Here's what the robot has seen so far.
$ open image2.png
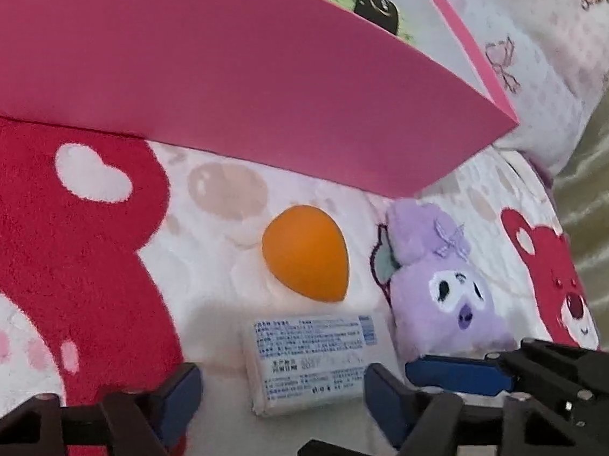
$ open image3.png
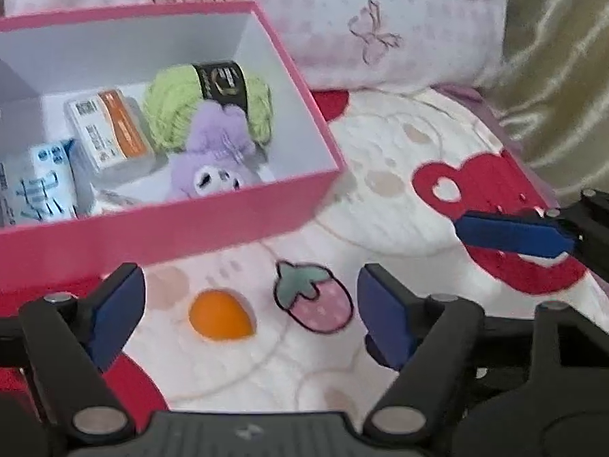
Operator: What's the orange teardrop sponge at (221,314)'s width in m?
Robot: 0.05 metres
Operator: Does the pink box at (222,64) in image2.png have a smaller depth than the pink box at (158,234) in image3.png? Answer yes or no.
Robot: yes
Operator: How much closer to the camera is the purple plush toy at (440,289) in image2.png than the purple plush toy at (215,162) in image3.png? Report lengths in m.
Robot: 0.21 metres
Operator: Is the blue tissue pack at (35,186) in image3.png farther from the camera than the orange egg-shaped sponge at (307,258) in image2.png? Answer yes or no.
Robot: yes
